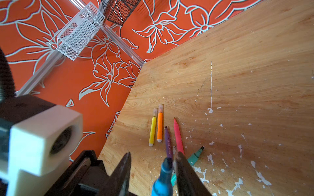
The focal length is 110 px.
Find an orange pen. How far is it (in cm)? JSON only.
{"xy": [159, 127], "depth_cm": 37.4}
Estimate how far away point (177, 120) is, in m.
0.351
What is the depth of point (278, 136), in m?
0.183
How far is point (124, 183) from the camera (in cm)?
7.2
